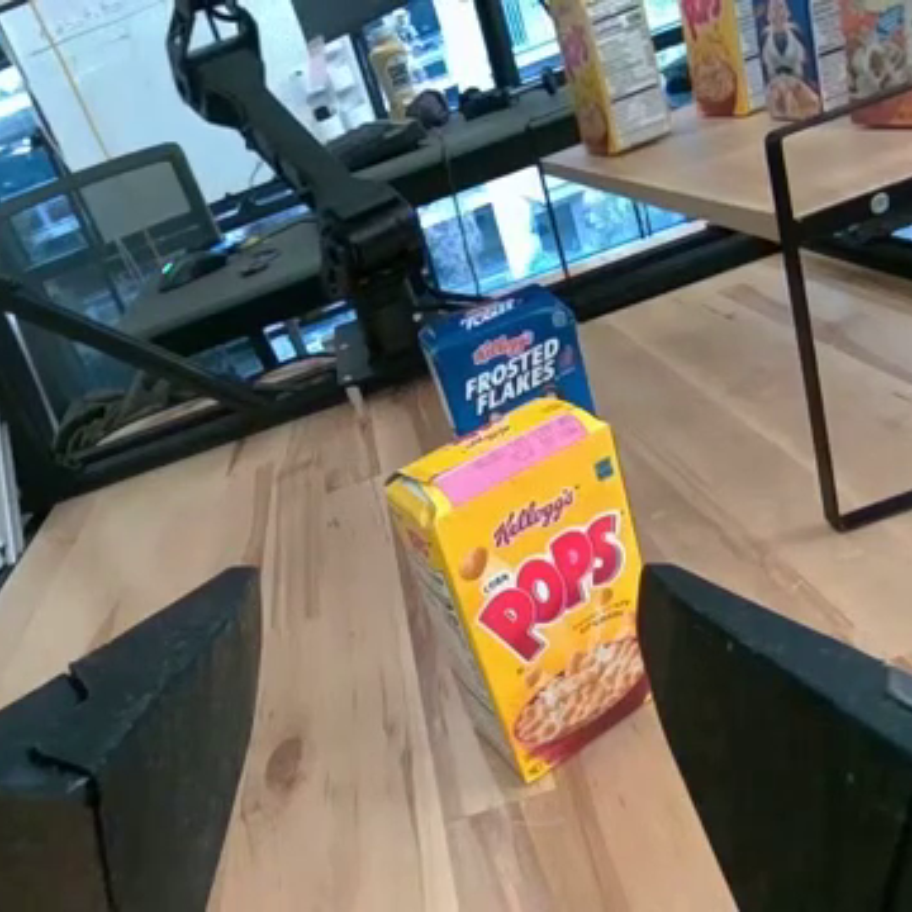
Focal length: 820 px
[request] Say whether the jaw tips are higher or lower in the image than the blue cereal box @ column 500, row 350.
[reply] lower
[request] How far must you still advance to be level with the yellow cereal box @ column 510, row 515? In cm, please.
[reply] approximately 15.2 cm
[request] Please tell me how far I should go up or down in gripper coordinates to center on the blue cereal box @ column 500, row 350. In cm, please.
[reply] down: 4.0 cm
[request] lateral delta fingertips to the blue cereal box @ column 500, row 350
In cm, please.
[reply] right: 4.8 cm
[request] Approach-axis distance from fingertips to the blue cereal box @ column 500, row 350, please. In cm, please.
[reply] approximately 31.4 cm
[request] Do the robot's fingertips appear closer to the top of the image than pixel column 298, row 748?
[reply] yes
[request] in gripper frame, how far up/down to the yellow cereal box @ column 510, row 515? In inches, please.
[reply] down: 2.3 in
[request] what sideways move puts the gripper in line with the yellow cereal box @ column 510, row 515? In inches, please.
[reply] right: 1.2 in
